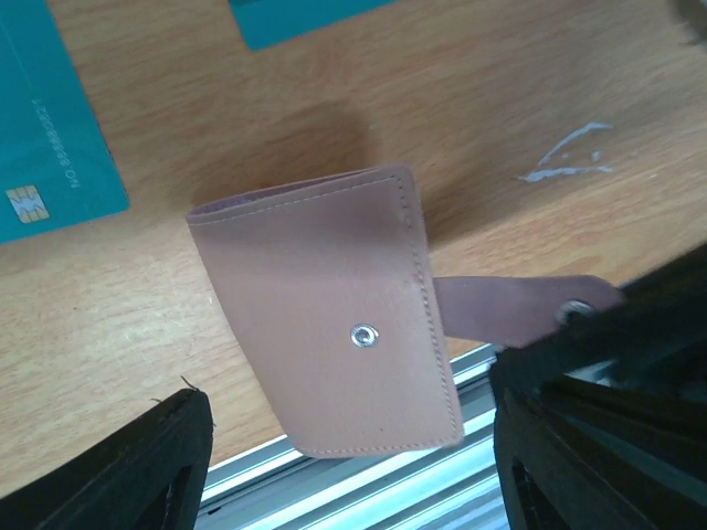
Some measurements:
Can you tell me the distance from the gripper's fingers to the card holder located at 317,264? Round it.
0.05 meters
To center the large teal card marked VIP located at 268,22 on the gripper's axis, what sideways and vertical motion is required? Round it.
left 0.03 meters, up 0.08 meters
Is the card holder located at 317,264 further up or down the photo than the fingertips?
up
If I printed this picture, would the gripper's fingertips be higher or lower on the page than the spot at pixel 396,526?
higher
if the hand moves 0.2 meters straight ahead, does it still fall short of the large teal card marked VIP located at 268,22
nope
